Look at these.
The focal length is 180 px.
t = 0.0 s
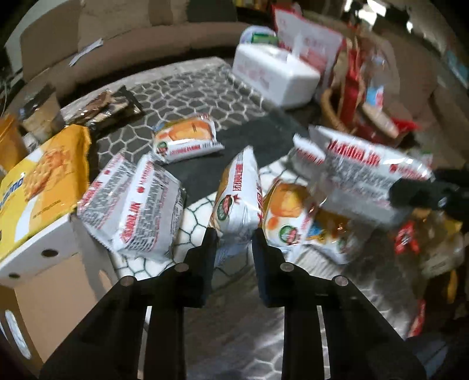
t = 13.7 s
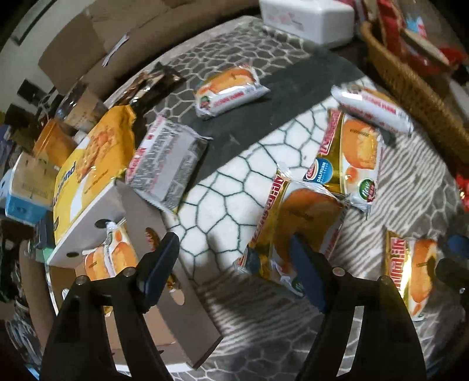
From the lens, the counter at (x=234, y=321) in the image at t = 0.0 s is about 5.7 inches away.
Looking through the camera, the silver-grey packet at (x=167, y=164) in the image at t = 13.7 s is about 6.4 inches away.
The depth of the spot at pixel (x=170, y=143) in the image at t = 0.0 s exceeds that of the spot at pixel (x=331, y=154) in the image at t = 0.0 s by 4.0 inches.
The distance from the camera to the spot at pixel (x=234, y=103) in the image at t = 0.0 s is 12.4 inches.
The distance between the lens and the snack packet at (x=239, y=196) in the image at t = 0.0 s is 4.6 inches.
